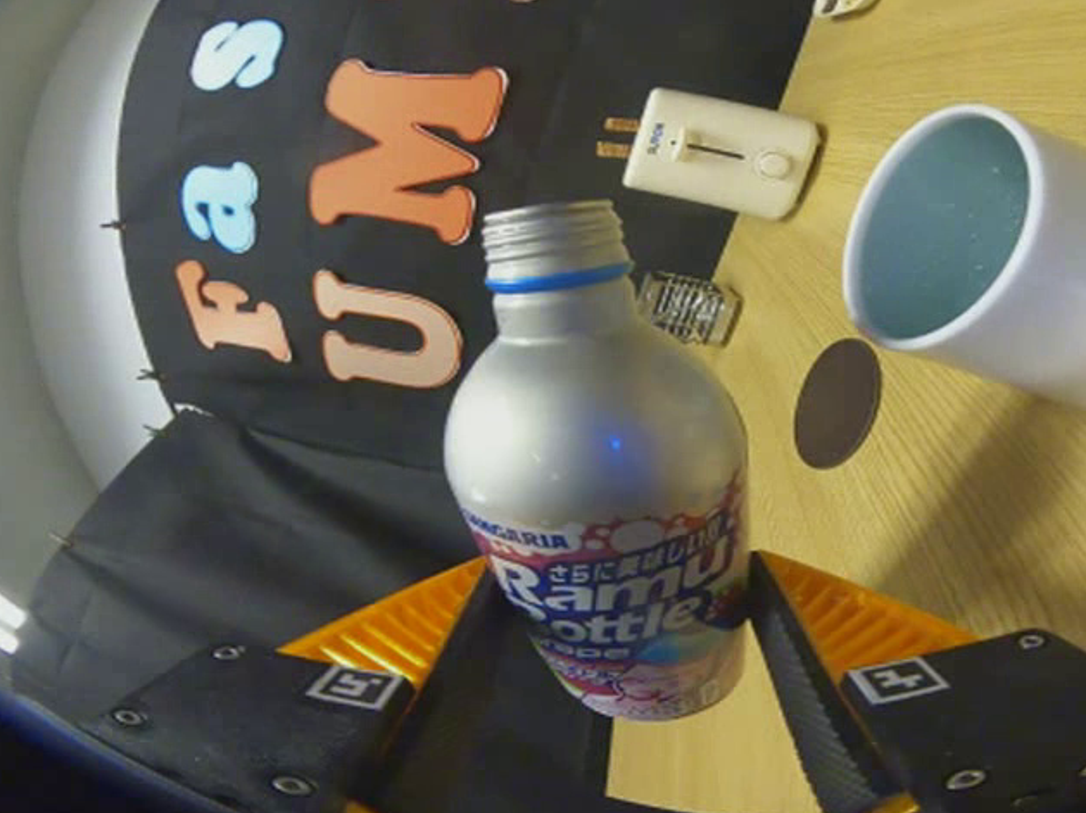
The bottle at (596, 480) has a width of 6.2 centimetres.
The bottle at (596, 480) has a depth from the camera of 10.0 centimetres.
